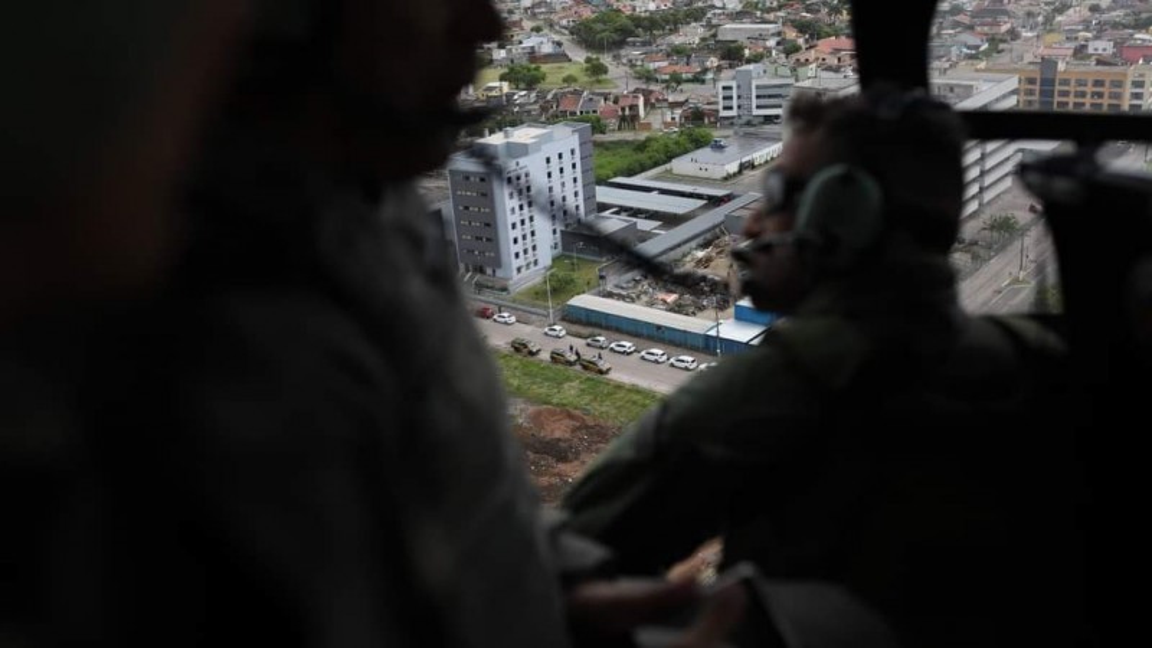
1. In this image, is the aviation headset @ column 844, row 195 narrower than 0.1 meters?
no
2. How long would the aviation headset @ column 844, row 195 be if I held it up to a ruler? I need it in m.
about 0.23 meters
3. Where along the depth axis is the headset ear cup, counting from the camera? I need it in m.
about 1.89 meters
